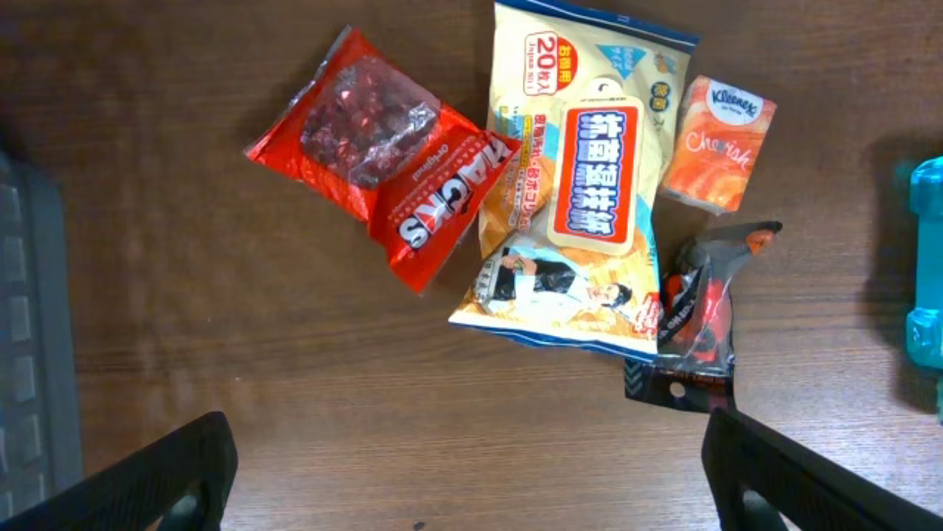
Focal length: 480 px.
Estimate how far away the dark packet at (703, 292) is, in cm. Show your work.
Physical size ≈ 12.0 cm
Endpoints: (674, 407), (720, 228)
Size in pixels = sqrt((720 - 674)^2 + (407 - 228)^2) = 185 px
Depth = focal length * physical size / size in pixels = 480 * 12.0 / 185 = 31.1 cm
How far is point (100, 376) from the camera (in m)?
0.341
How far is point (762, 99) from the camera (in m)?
0.301
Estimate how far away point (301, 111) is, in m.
0.303
